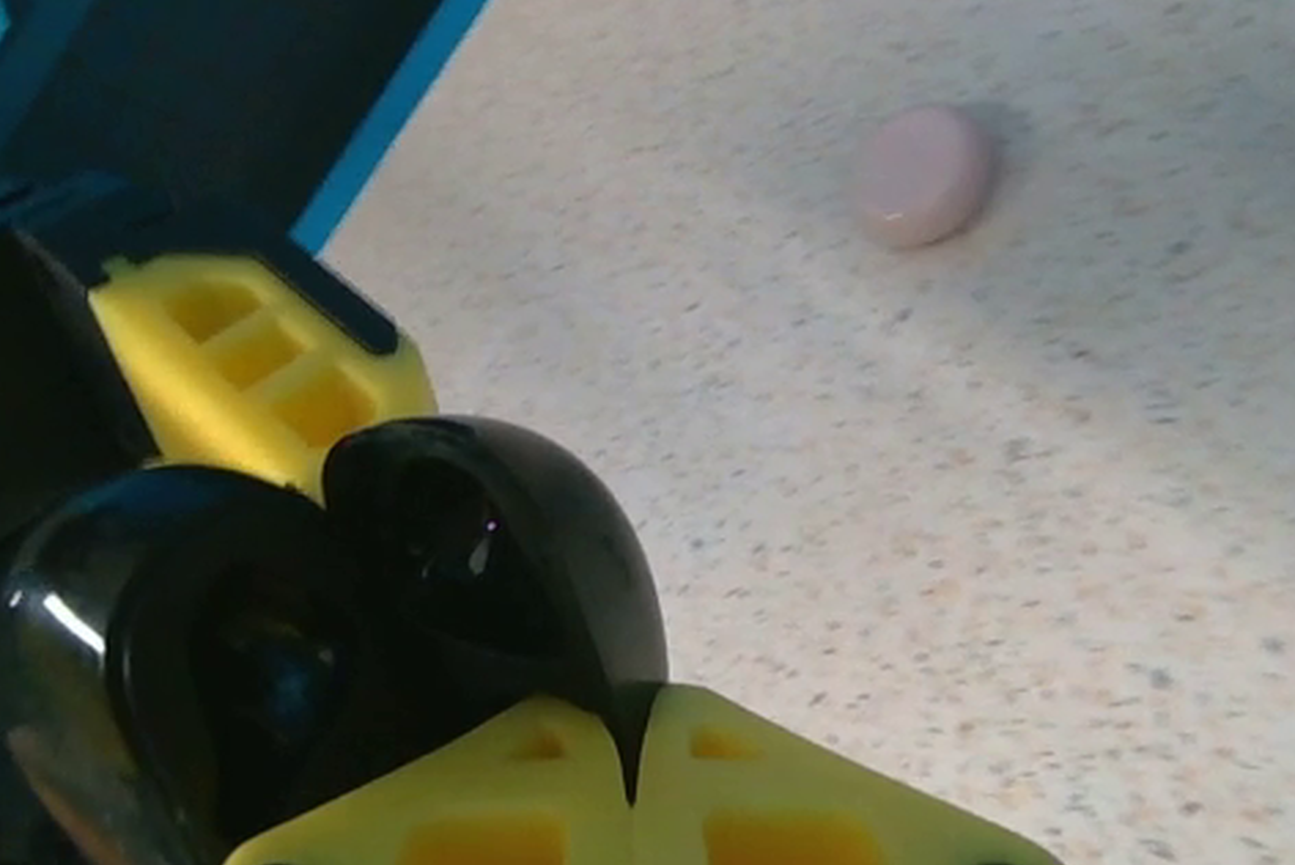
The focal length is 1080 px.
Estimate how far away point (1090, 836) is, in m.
0.257
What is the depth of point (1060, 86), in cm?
34.7
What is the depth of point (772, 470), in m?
0.365
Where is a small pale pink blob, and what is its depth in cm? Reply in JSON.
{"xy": [928, 160], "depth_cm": 34.6}
